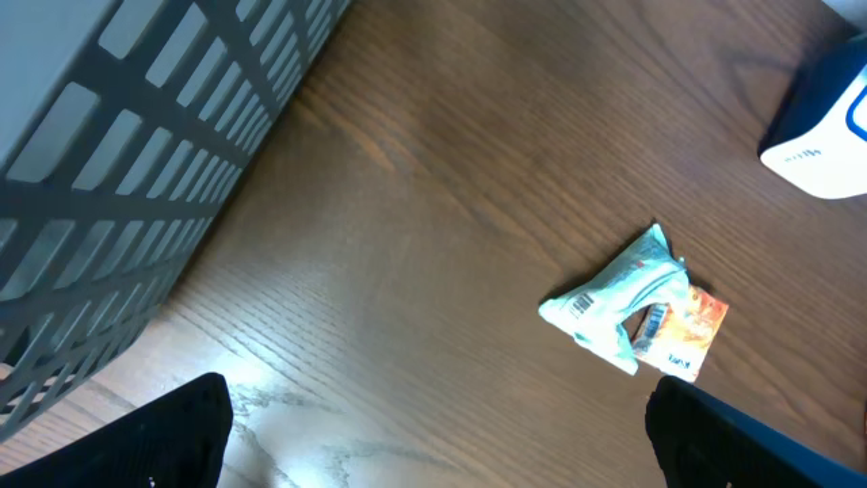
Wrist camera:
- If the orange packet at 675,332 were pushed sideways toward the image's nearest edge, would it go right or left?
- right
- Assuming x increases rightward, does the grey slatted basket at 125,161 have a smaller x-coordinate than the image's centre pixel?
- yes
